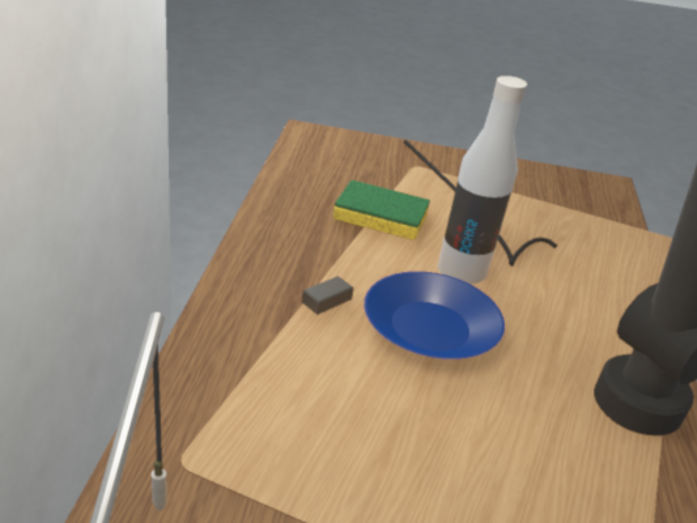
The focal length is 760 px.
**Question:** What's the distance to the spot at pixel 90,191 from the camera position?
**Answer:** The estimated depth of the spot at pixel 90,191 from the camera is 1.002 meters.

**Question:** Tell me the distance between the plate at pixel 434,315 and the sponge at pixel 382,209.
**Answer:** The sponge at pixel 382,209 lies at a distance from the plate at pixel 434,315 of about 0.190 meters.

**Question:** Next, the distance between the block at pixel 327,294 and the bottle at pixel 484,188.
**Answer:** Going straight from the block at pixel 327,294 to the bottle at pixel 484,188 covers 0.202 meters.

